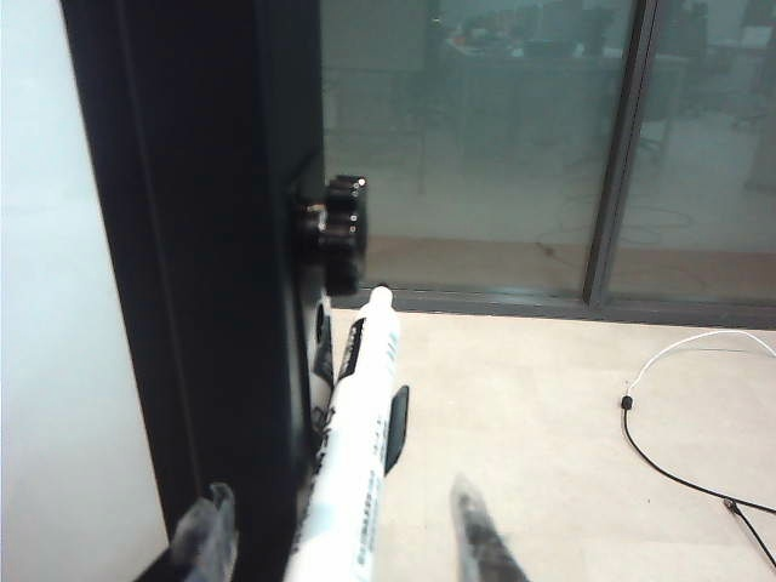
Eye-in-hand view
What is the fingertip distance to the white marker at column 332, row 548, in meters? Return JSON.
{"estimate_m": 0.008}

